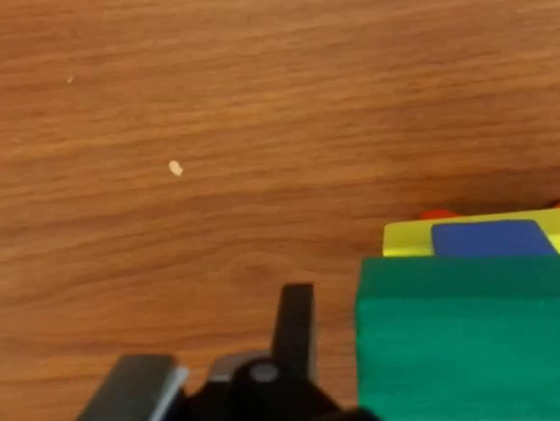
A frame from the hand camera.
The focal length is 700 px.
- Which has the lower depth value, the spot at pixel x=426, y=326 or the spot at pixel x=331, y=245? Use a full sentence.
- In the depth comparison of the spot at pixel x=426, y=326 and the spot at pixel x=331, y=245, the closer one is the spot at pixel x=426, y=326.
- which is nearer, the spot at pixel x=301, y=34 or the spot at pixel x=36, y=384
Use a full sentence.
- Of the spot at pixel x=301, y=34 and the spot at pixel x=36, y=384, the camera is closer to the spot at pixel x=301, y=34.
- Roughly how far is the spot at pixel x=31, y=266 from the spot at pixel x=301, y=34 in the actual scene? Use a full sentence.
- The 3D distance between the spot at pixel x=31, y=266 and the spot at pixel x=301, y=34 comes to 145mm.
